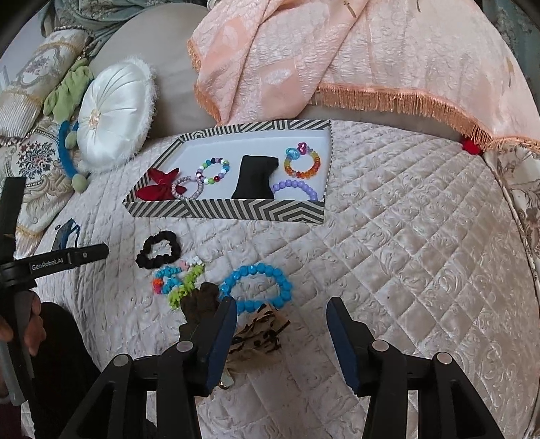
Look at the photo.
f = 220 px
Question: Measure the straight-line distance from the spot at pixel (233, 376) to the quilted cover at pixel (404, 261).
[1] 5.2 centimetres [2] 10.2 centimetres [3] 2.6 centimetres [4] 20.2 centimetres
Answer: 4

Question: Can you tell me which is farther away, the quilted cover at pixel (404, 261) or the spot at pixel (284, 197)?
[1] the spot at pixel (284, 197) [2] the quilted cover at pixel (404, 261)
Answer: 1

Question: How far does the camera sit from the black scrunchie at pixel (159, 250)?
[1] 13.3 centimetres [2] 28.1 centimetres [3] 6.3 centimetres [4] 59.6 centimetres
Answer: 2

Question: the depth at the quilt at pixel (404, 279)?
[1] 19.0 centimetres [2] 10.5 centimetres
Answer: 1

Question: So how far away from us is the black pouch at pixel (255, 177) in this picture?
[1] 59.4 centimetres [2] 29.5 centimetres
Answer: 2

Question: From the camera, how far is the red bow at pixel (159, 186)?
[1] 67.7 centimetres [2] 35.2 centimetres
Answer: 2

